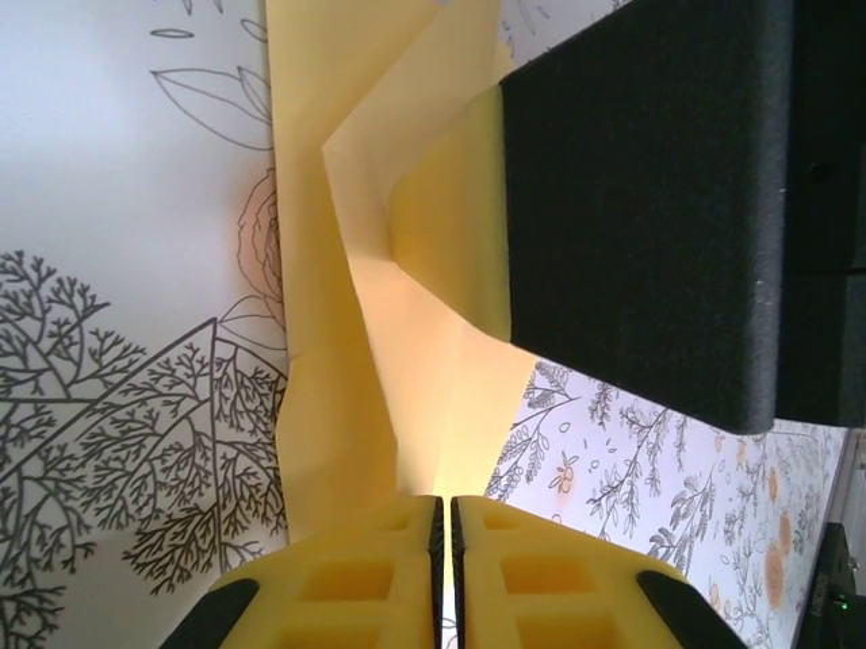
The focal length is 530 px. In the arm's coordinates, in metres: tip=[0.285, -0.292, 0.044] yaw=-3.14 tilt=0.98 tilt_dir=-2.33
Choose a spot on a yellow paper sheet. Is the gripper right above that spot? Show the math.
Yellow paper sheet: pixel (401, 402)
Spot straight below the gripper: (352, 503)
Error right in the image ≈ 0.009 m
Error up in the image ≈ 0.022 m
Image right, in the arm's axes = (cos(yaw), sin(yaw)) = (cos(-3.14), sin(-3.14)) = (-1.000, -0.002)
Image up, in the arm's axes = (-sin(yaw), cos(yaw)) = (0.002, -1.000)
Move = error right × image right + error up × image up = 0.009 × (-1.000, -0.002) + 0.022 × (0.002, -1.000) = (-0.009, -0.022) m
New position = tip + move = (0.285, -0.292) + (-0.009, -0.022) = (0.276, -0.314) m
Distance to move = √((-0.009)² + (-0.022)²) = 0.024 m
Lined up (within 0.02 m)? 0.024 ≥ 0.02, so no
